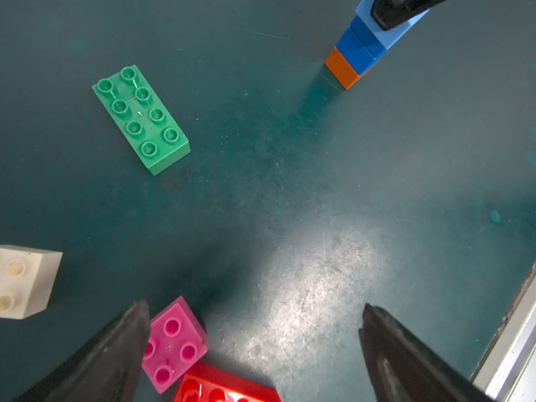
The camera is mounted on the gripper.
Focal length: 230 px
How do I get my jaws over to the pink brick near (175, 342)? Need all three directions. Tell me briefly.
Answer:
It needs 4.5 centimetres to the left, 4.1 centimetres down and 1.7 centimetres forward.
